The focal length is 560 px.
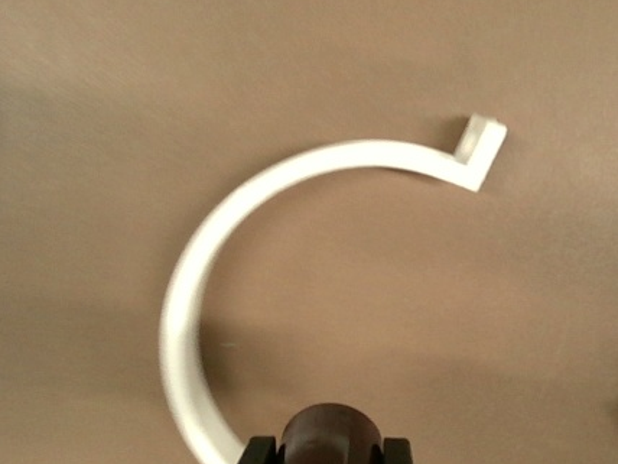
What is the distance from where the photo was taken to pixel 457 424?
0.24 m

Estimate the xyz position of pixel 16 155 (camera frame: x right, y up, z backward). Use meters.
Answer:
(-0.110, 0.028, -0.225)

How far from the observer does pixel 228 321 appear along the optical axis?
0.23m

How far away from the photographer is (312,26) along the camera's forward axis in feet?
0.70

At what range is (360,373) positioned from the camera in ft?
0.77

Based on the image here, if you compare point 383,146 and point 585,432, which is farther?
point 585,432

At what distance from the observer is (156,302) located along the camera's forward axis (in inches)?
9.12

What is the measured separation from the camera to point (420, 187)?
0.728ft

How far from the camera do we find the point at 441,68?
216mm

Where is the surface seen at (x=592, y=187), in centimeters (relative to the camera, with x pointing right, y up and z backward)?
(11.6, 1.8, -22.1)

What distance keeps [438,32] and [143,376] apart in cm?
18.1

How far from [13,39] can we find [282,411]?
0.573 ft

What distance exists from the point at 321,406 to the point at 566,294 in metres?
0.13

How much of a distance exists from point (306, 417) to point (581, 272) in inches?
5.45

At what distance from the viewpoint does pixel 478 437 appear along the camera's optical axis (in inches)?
9.36

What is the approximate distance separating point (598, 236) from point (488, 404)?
0.09 meters

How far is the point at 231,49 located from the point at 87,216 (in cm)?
8.5

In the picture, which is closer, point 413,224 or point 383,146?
point 383,146

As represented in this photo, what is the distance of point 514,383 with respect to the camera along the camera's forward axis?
234mm

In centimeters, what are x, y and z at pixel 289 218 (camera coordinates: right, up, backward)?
(-0.7, 0.5, -22.5)
